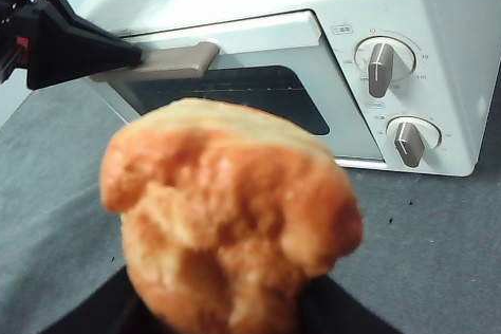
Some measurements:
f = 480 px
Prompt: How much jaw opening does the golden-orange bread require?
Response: roughly 43 mm

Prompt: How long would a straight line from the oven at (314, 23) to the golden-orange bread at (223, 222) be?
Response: About 246 mm, straight-line.

